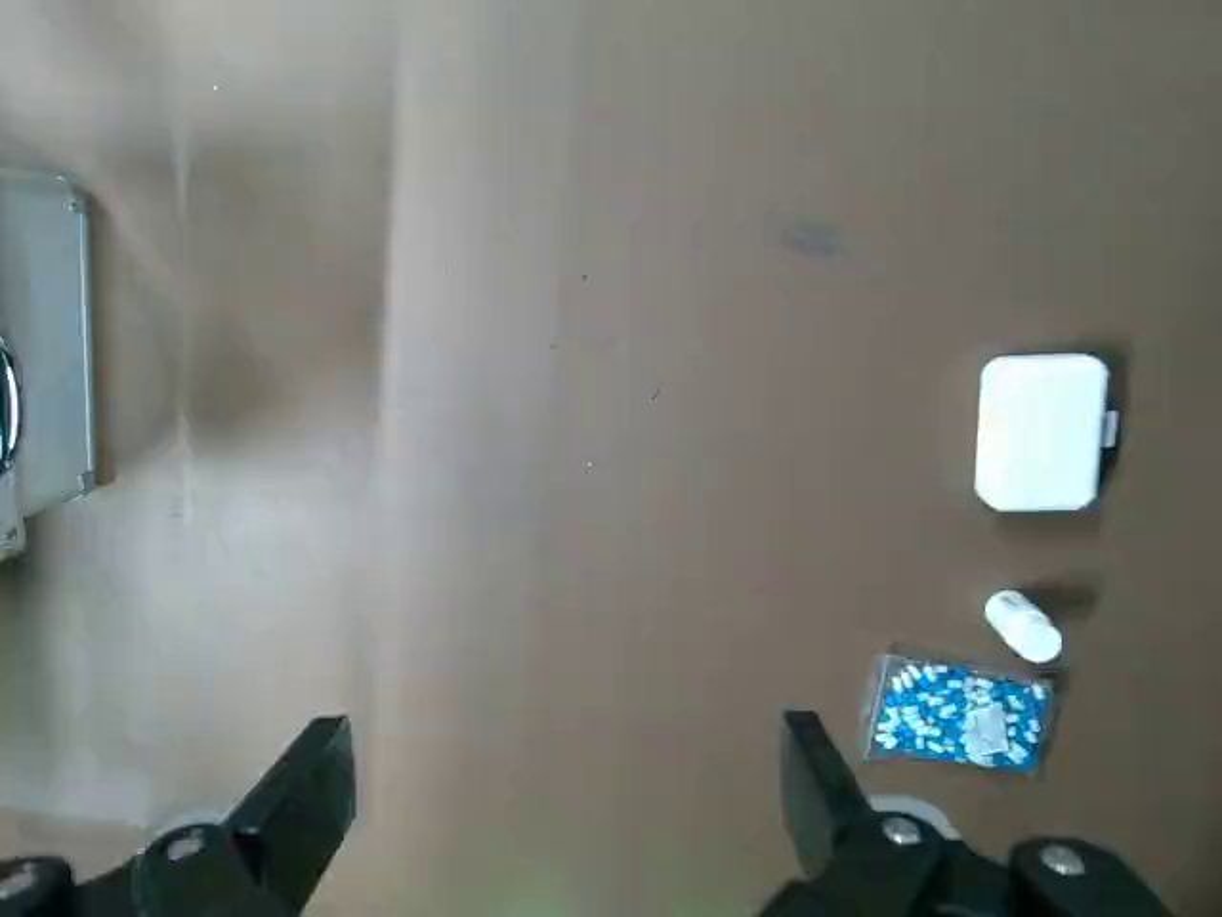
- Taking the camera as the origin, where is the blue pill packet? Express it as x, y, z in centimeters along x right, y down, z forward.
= [27.6, 20.1, 58.6]
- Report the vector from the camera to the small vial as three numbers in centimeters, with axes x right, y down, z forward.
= [29.8, 11.8, 53.5]
